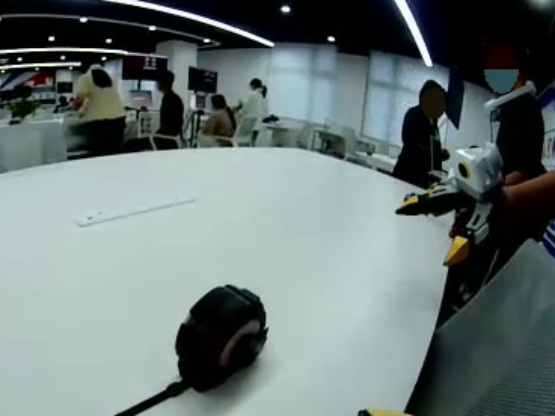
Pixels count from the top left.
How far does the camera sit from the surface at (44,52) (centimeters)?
roughly 513.6 centimeters
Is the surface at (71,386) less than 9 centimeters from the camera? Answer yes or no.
no
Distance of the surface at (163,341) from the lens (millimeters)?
roughly 291 millimeters
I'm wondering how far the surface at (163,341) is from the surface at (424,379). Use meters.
roughly 0.305 meters
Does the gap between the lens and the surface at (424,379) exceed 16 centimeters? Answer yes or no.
yes
